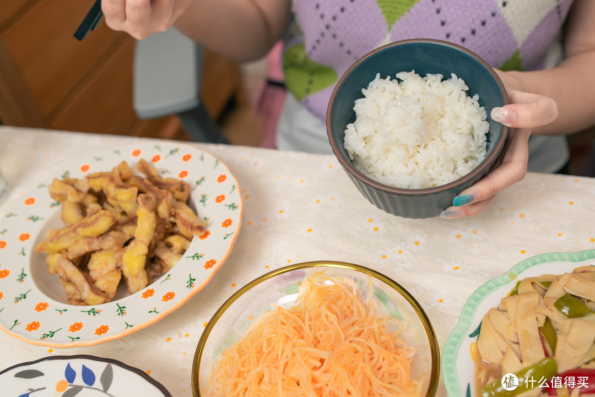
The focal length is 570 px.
1. how far the bowl of rice located at (x=417, y=125) from the white rice located at (x=417, y=131)
about 0.5 cm
2. From this photo, how wide is the bowl of rice located at (x=417, y=125)?
about 11.1 cm
3. What's the actual width across the white rice located at (x=417, y=131)?
about 8.8 cm
4. Tell me the width of the blue ceramic bowl located at (x=423, y=65) in the real world.
about 11.0 cm
5. Depth to the blue ceramic bowl located at (x=423, y=65), please.
about 37.1 cm
6. For this image, determine the depth of the bowl of rice located at (x=417, y=125).
about 33.7 cm
